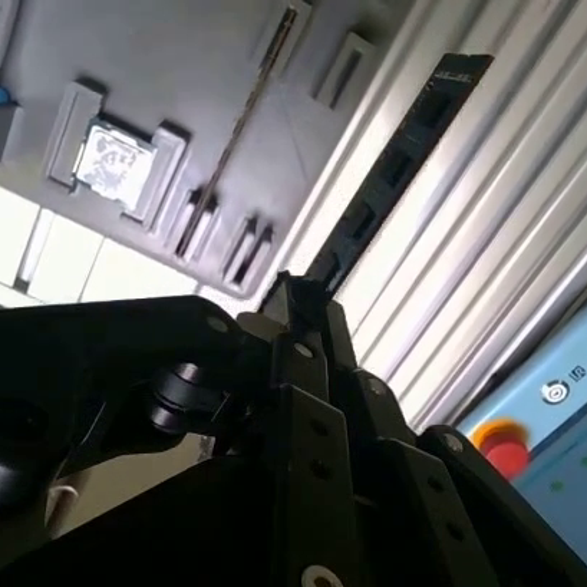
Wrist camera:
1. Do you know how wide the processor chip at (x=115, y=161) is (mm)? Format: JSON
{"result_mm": 36}
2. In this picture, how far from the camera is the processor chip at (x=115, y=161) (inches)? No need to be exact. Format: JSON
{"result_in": 12}
